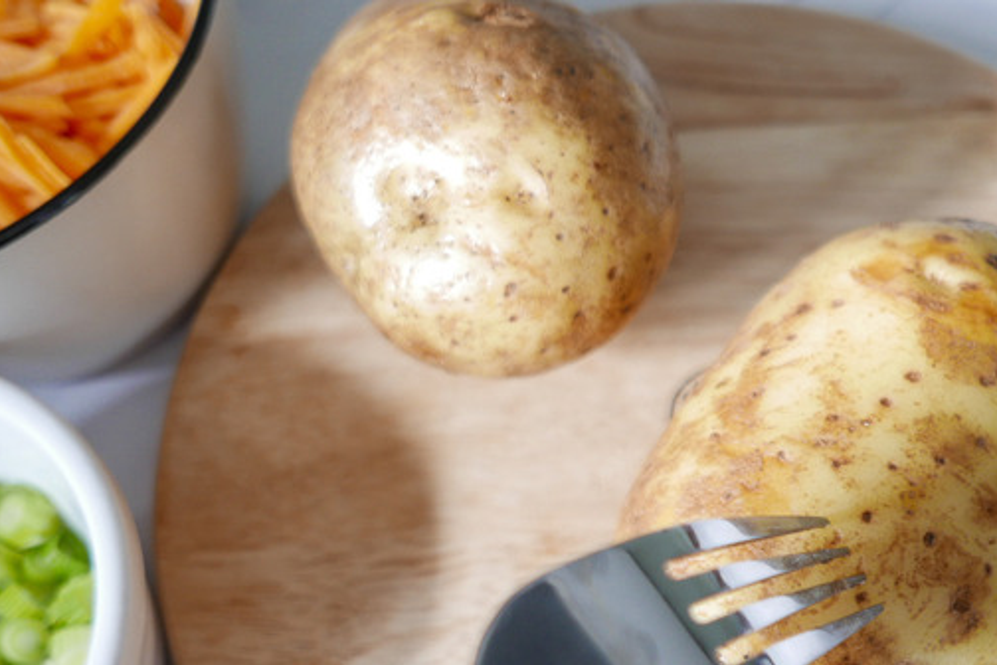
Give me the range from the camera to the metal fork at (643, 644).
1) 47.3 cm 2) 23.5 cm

2) 23.5 cm

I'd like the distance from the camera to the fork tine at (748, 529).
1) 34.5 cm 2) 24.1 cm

2) 24.1 cm

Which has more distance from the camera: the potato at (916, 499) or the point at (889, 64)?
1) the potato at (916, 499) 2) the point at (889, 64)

2) the point at (889, 64)

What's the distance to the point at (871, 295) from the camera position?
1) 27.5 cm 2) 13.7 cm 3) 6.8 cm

1) 27.5 cm

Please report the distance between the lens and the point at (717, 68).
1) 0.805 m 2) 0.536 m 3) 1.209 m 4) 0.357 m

4) 0.357 m

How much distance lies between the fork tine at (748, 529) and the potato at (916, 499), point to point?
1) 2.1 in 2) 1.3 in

2) 1.3 in

